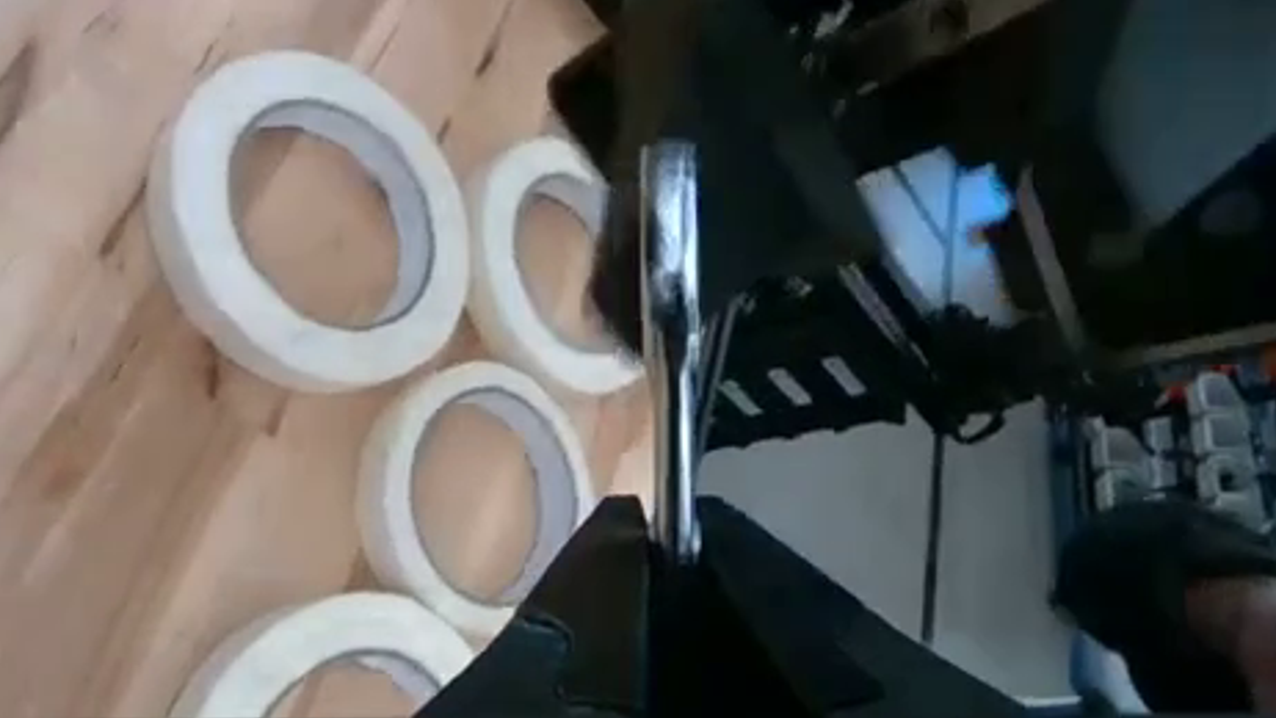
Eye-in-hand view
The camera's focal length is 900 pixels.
* **camera range to the tape roll at column 272, row 89:** 0.29 m
* **the tape roll at column 272, row 89 breadth:** 0.11 m
